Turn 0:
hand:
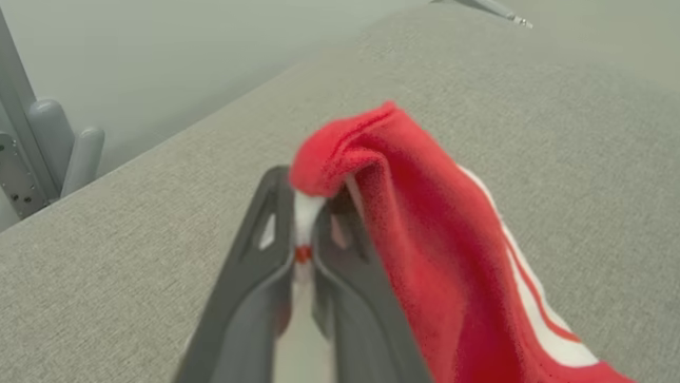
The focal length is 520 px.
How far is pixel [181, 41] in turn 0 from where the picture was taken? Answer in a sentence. Along the camera's viewing axis, pixel [181, 41] in turn 0 is 68.9 centimetres out.
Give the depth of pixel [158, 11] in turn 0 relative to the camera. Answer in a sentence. Looking through the camera, pixel [158, 11] in turn 0 is about 63.1 centimetres away.
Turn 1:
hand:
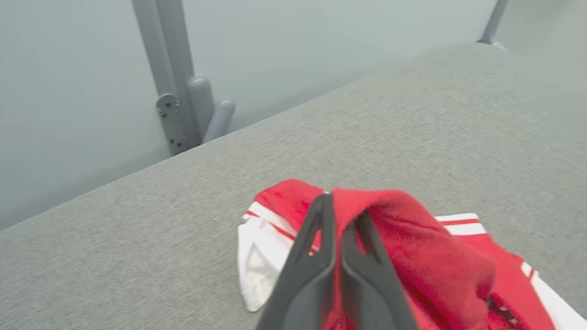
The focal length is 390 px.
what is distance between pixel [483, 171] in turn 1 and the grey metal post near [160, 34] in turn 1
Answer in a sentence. The segment joining pixel [483, 171] in turn 1 and the grey metal post near [160, 34] in turn 1 has a length of 49.3 centimetres.
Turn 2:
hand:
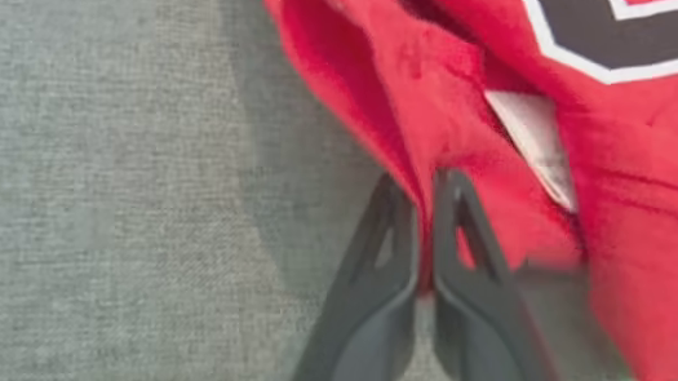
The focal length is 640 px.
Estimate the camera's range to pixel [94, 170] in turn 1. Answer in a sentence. Measured from the camera, pixel [94, 170] in turn 1 is 65.3 centimetres away.
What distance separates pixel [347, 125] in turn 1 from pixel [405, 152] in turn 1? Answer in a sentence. The straight-line distance between pixel [347, 125] in turn 1 and pixel [405, 152] in turn 1 is 7.5 centimetres.
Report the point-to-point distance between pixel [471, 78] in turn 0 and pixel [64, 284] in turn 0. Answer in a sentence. The straight-line distance between pixel [471, 78] in turn 0 and pixel [64, 284] in turn 0 is 37.1 centimetres.
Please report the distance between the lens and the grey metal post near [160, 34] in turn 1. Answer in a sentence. The scene depth at the grey metal post near [160, 34] in turn 1 is 59.6 centimetres.
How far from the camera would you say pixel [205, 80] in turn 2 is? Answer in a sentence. Looking through the camera, pixel [205, 80] in turn 2 is about 16.3 centimetres away.
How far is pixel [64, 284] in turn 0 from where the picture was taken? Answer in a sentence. The scene depth at pixel [64, 284] in turn 0 is 29.2 centimetres.
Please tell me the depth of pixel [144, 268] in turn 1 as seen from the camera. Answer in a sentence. Relative to the camera, pixel [144, 268] in turn 1 sits at a depth of 29.7 centimetres.
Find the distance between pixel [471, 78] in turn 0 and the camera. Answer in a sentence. The picture puts pixel [471, 78] in turn 0 at a depth of 47.5 centimetres.
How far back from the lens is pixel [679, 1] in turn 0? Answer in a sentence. The range from the camera to pixel [679, 1] in turn 0 is 160.9 centimetres.
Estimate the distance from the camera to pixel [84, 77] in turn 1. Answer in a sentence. In camera coordinates, pixel [84, 77] in turn 1 has a depth of 55.6 centimetres.
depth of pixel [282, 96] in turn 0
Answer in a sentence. The range from the camera to pixel [282, 96] in turn 0 is 44.6 centimetres.
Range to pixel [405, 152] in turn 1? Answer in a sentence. Pixel [405, 152] in turn 1 has a depth from the camera of 39.7 centimetres.
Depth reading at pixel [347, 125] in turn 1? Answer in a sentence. Pixel [347, 125] in turn 1 appears at a camera distance of 43.2 centimetres.
